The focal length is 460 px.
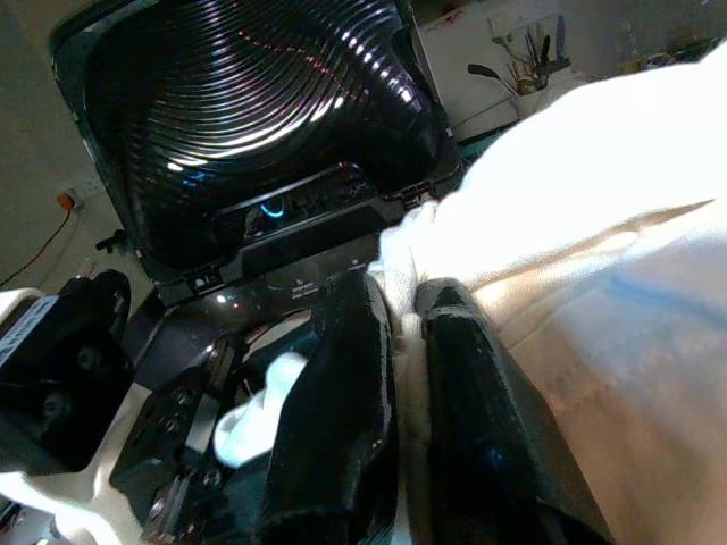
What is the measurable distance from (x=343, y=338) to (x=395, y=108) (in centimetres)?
52.2

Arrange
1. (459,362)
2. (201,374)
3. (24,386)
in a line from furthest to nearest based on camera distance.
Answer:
1. (201,374)
2. (24,386)
3. (459,362)

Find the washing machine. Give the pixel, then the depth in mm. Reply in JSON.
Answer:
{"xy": [261, 102], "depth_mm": 552}

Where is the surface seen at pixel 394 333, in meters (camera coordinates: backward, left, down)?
(-0.081, -0.006, 0.012)

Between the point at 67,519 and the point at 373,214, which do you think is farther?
the point at 373,214

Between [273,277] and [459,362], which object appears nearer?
[459,362]

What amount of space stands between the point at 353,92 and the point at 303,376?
1.724 feet

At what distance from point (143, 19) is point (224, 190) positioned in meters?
0.212

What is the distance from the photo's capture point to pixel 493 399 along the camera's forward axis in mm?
60

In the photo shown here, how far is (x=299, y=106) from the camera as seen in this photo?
0.552 meters

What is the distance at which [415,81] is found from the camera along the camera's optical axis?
0.539 m

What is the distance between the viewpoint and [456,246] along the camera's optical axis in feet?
0.325

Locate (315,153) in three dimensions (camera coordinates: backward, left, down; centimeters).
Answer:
(-57.9, 6.0, -14.2)

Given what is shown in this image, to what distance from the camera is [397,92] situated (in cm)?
54.3

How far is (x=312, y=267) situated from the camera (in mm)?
660

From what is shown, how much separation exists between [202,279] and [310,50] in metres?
0.354

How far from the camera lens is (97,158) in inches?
23.21

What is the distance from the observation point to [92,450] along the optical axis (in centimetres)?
12.5
